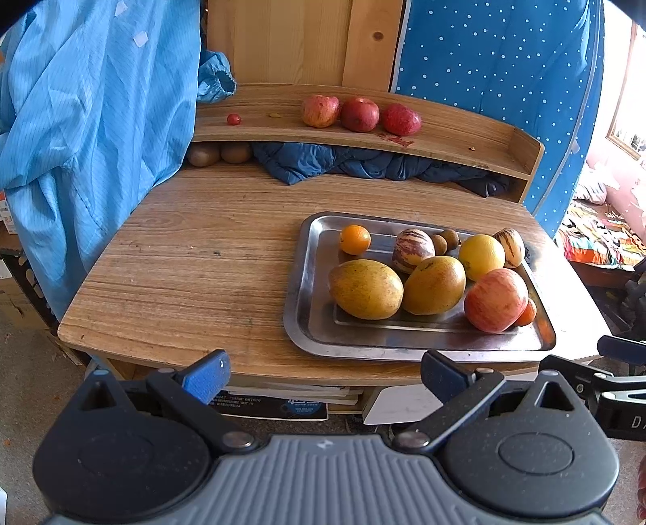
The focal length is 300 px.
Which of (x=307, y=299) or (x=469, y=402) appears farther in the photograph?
(x=307, y=299)

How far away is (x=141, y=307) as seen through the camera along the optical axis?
0.260 meters

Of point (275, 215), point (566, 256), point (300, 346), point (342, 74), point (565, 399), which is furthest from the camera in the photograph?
point (566, 256)

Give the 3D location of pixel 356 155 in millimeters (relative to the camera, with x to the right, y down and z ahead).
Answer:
(55, -208, 470)

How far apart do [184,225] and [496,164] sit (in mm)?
537

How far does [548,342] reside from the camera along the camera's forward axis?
0.874ft

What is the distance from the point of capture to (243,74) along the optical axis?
17.99 inches

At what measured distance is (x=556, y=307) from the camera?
1.023ft

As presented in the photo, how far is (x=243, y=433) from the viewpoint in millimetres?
63

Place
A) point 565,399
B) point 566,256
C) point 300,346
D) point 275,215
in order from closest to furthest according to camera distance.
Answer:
point 565,399 → point 300,346 → point 275,215 → point 566,256

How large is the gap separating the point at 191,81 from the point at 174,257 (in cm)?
30.7

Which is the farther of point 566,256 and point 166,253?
point 566,256

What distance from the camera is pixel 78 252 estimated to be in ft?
1.059

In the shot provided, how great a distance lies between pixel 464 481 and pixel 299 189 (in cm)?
44.4

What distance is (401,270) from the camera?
0.315 meters

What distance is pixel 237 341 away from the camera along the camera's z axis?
0.823 feet

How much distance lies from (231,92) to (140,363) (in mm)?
459

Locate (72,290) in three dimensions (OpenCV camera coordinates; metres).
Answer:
(-0.393, 0.016, 0.345)

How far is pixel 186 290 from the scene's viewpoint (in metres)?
0.283

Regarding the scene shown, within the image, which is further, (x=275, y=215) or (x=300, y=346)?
(x=275, y=215)

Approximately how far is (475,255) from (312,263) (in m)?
0.183

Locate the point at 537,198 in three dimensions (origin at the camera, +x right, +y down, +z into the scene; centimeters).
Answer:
(52.2, -20.0, 57.7)

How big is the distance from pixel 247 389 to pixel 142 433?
0.287 metres
